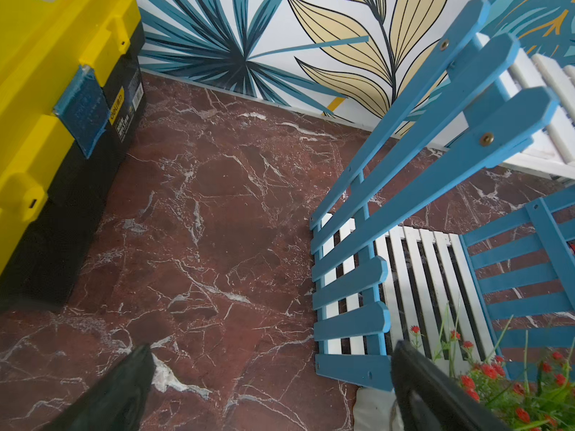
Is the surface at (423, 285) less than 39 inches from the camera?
Yep.
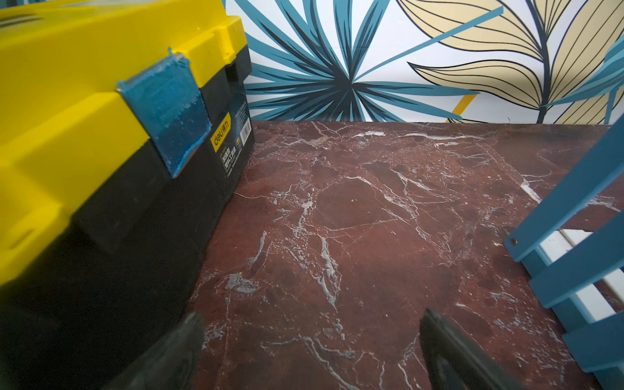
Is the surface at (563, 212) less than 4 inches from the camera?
Nope.
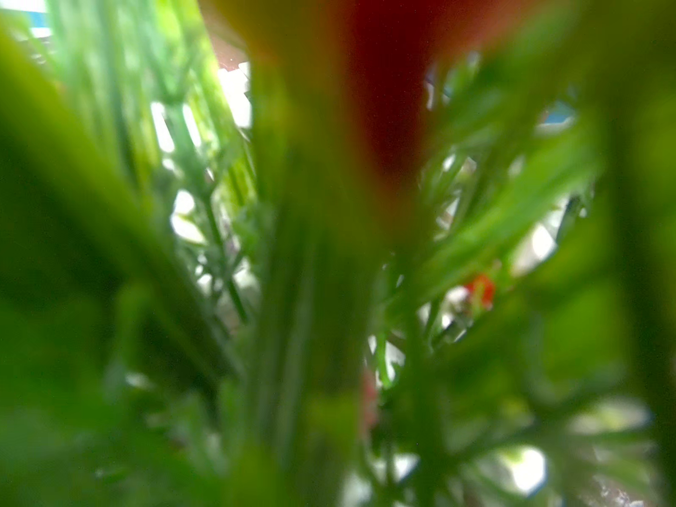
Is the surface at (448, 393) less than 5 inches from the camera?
Yep.
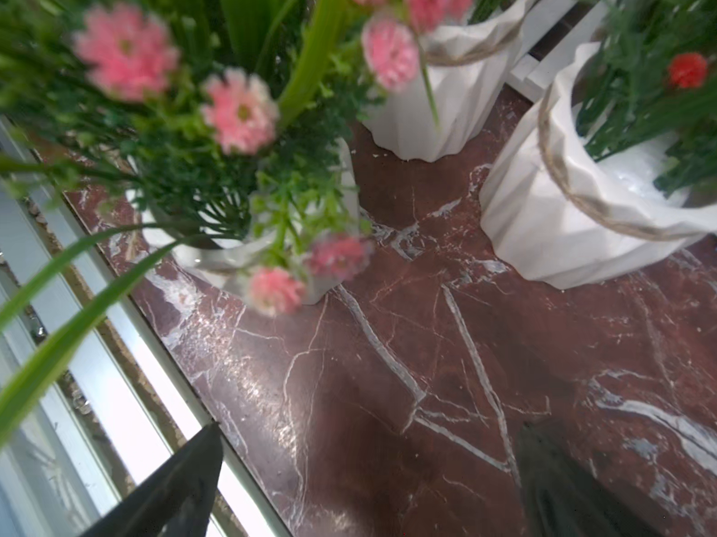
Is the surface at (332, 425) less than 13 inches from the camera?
Yep.
